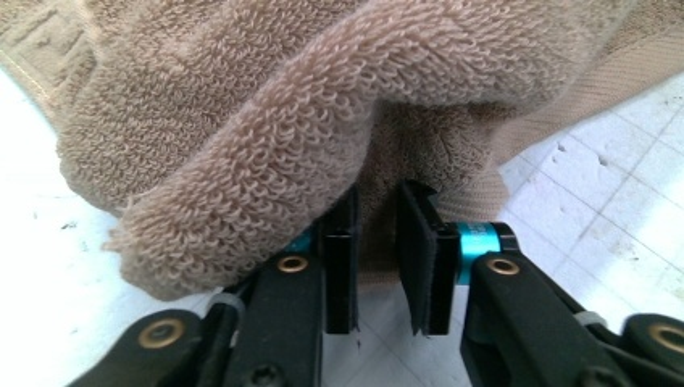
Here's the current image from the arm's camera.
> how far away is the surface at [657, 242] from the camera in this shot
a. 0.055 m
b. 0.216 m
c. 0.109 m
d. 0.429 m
c.
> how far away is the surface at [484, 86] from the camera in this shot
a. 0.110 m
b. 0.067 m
b.
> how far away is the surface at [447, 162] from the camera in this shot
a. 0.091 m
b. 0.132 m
a.
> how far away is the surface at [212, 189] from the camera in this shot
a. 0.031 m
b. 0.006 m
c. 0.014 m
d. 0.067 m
d.
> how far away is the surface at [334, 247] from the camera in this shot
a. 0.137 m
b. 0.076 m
b.
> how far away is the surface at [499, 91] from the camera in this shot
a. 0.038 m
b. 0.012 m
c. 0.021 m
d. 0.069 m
d.
